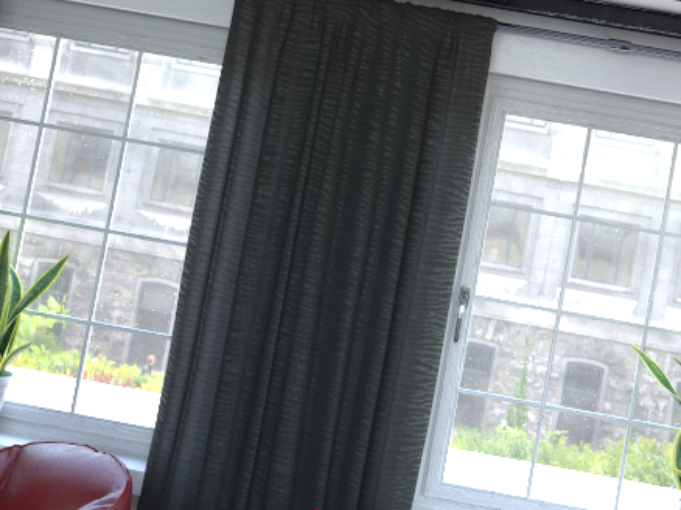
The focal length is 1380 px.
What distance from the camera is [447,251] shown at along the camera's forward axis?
4.82 metres

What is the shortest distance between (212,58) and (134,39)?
301 millimetres

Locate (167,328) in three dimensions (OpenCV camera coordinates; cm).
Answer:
(-63, 26, 523)

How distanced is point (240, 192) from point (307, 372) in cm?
67

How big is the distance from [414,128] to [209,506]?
1476 millimetres

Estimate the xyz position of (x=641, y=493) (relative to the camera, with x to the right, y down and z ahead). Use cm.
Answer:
(108, 85, 497)

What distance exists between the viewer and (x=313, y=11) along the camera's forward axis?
4.86 meters

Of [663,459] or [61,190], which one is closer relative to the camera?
[663,459]

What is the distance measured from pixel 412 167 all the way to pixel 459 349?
71 centimetres

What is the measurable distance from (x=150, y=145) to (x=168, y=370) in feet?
2.73

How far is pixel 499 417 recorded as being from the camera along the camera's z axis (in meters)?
5.05

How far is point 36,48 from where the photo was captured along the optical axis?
527 centimetres

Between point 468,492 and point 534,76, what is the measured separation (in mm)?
1505

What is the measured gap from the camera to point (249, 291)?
4.91 meters

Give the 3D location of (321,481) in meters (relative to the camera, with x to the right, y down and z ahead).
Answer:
(-0.06, 0.77, 4.88)

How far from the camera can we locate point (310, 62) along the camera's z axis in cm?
487

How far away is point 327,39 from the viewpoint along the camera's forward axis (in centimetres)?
483

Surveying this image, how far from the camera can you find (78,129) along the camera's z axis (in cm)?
524

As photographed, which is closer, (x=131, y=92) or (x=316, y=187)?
(x=316, y=187)

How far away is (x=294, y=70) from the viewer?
4.87 meters

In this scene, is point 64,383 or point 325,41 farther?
point 64,383
